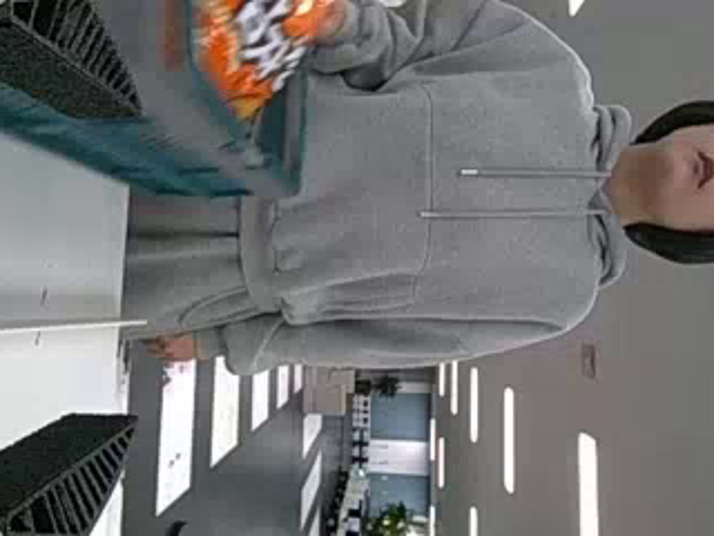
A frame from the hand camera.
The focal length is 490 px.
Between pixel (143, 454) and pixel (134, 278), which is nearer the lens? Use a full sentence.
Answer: The nearer to the camera, of pixel (134, 278) and pixel (143, 454), is pixel (134, 278).
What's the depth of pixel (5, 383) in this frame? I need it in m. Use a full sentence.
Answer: Looking through the camera, pixel (5, 383) is about 0.38m away.
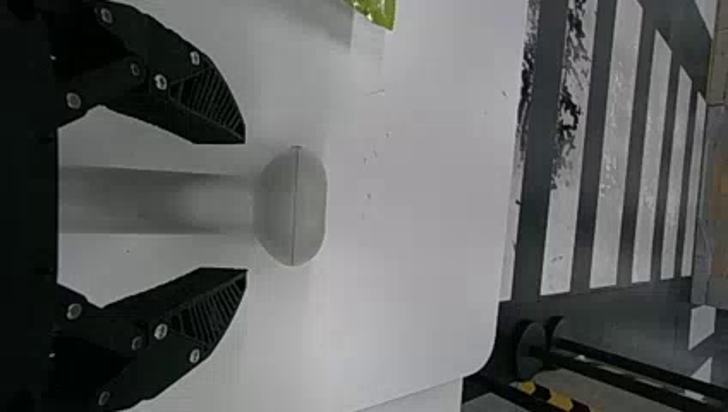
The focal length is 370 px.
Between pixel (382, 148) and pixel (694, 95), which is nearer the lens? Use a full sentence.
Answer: The nearer to the camera, of pixel (694, 95) and pixel (382, 148), is pixel (382, 148).
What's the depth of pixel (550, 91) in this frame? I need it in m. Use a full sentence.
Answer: Looking through the camera, pixel (550, 91) is about 2.08m away.
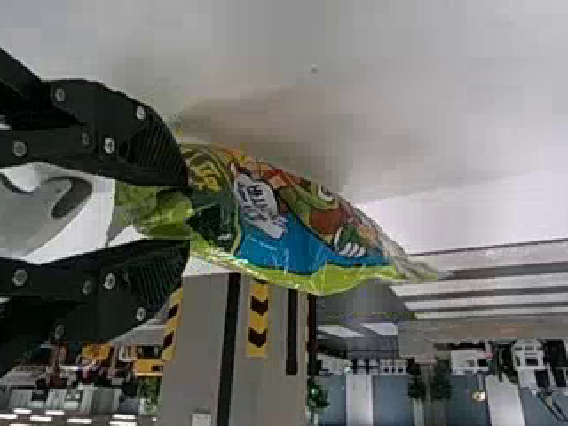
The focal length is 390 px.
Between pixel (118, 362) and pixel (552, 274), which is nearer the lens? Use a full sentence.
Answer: The nearer to the camera, of pixel (552, 274) and pixel (118, 362), is pixel (552, 274).
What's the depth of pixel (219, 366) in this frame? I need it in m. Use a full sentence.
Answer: Looking through the camera, pixel (219, 366) is about 2.37m away.
